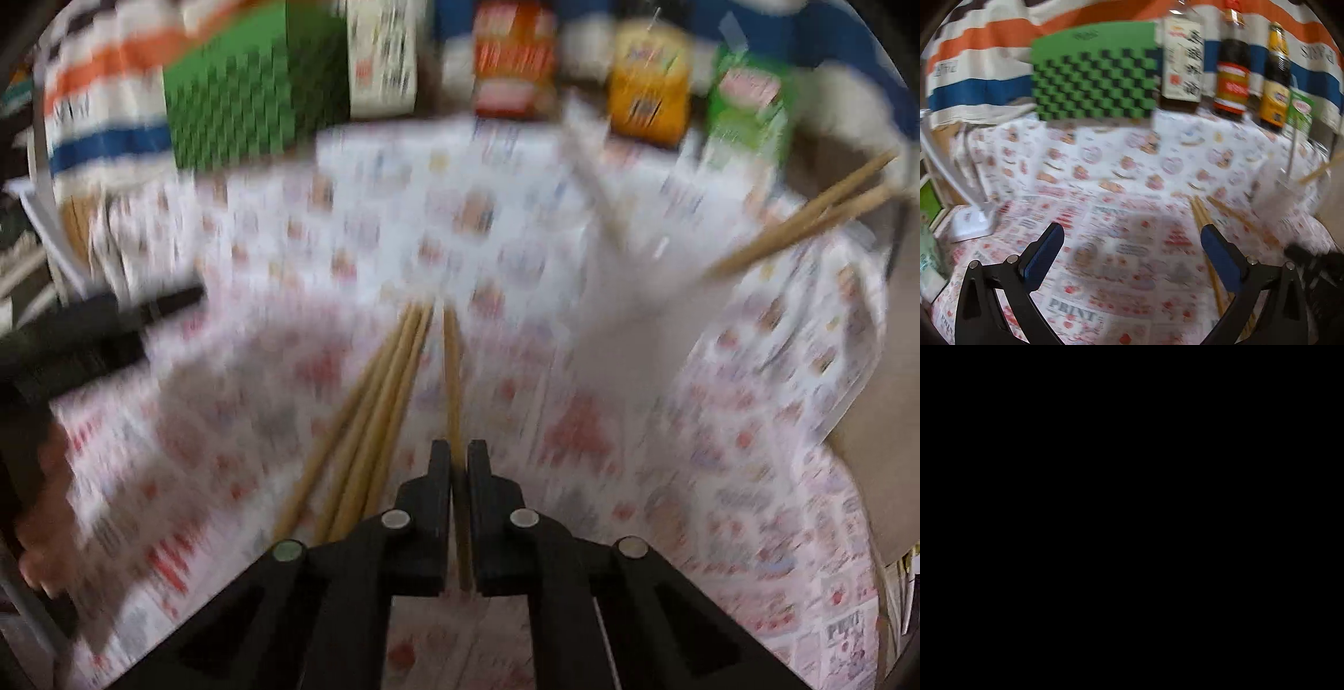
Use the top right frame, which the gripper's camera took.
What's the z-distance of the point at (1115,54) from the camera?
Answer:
15.1 cm
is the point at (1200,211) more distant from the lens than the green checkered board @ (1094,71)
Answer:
Yes
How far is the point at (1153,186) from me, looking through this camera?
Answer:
28.2 cm
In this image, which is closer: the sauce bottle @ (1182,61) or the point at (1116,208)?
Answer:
The sauce bottle @ (1182,61)
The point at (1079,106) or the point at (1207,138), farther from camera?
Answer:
The point at (1207,138)
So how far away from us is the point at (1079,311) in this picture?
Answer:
11.9 cm
